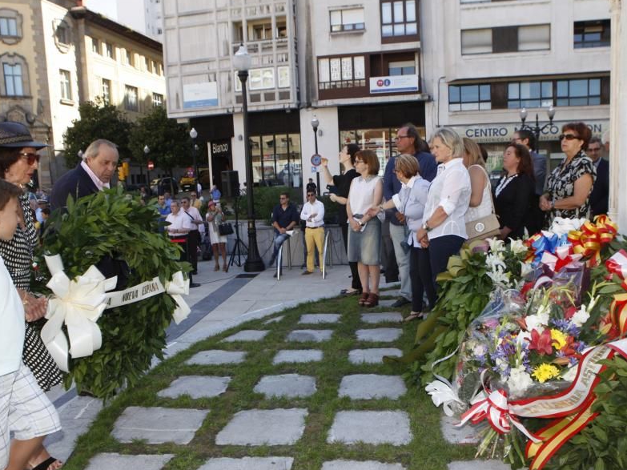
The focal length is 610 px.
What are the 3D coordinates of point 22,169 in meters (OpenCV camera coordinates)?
(-1.84, -0.41, 3.93)

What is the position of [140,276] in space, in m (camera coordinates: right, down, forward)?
(-1.19, 0.29, 4.26)

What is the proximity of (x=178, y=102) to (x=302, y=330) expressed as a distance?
104 feet

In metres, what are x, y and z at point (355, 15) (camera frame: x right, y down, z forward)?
(2.30, -11.79, 32.81)

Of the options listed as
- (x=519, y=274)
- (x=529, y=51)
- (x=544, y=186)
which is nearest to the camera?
(x=519, y=274)

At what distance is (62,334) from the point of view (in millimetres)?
3674

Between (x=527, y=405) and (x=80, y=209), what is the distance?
9.71 feet

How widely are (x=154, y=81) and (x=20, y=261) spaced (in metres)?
58.7

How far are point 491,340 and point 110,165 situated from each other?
3035mm

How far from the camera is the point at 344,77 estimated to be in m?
32.9

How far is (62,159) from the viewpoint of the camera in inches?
1782

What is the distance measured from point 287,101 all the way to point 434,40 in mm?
8478

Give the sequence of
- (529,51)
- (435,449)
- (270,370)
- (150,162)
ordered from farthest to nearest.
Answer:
(150,162) > (529,51) > (270,370) > (435,449)

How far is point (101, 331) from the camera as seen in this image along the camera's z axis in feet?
12.9

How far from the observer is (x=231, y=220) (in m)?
18.2

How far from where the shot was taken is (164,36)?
35.8m

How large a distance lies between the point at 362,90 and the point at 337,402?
29.6m

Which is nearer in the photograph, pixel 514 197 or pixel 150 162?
pixel 514 197

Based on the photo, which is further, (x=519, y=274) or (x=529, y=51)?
(x=529, y=51)

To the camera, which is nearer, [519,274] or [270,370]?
[519,274]

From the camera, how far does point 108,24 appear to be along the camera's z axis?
163 ft

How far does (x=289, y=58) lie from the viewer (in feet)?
109

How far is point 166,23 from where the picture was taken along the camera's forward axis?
36022 mm
